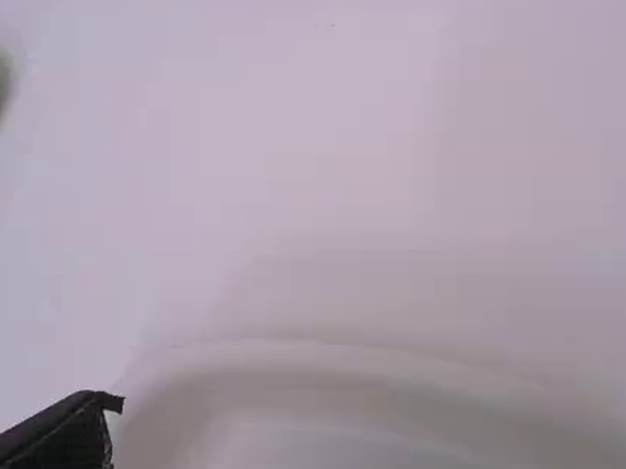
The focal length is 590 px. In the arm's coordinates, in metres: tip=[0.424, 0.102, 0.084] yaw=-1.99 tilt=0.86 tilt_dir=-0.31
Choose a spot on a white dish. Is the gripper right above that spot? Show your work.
White dish: at (356, 368)
Going straight down, the gripper lands at: (435, 442)
Offset right in the picture ≈ -0.020 m
Offset up in the picture ≈ 0.021 m
Picture right, in the arm's axes = (cos(yaw), sin(yaw)) = (cos(-1.99), sin(-1.99)) = (-0.407, -0.913)
Picture up, in the arm's axes = (-sin(yaw), cos(yaw)) = (0.913, -0.407)
Move = offset right · picture right + offset up · picture up = -0.020 · (-0.407, -0.913) + 0.021 · (0.913, -0.407) = (0.027, 0.010) m
Target = tip + move = (0.424, 0.102) + (0.027, 0.010) = (0.451, 0.112) m
Distance to move = √(0.027² + 0.010²) = 0.029 m
Lined up (within 0.02 m)? 0.029 ≥ 0.02, so no
